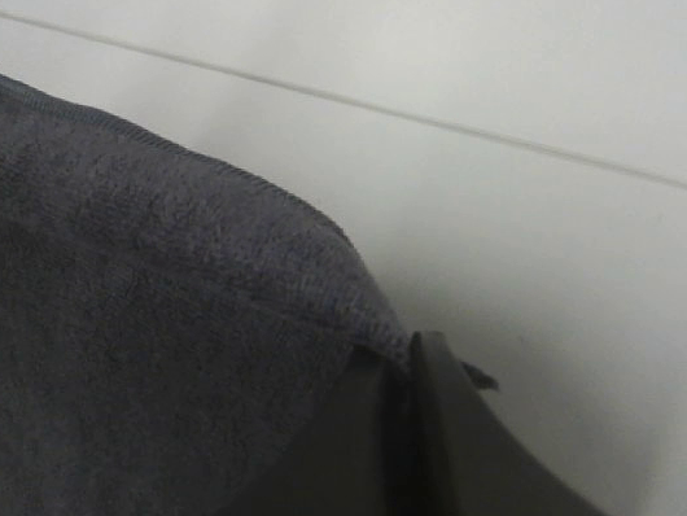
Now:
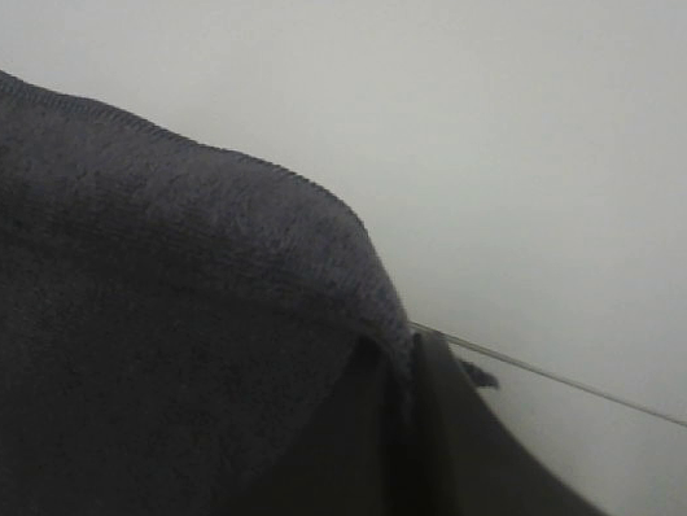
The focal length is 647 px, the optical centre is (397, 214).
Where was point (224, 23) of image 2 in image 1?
out of view
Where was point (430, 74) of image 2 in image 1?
out of view
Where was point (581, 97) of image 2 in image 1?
out of view
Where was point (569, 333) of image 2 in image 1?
out of view
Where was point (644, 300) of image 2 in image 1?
out of view
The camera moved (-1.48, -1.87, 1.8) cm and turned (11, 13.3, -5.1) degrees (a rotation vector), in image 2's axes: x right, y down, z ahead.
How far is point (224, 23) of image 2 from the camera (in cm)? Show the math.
Match in image 1: out of view, so can't triangulate
Depth by eye: about 43.0 cm
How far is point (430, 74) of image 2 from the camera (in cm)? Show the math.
Match in image 1: out of view, so can't triangulate
Depth by eye: about 40.4 cm
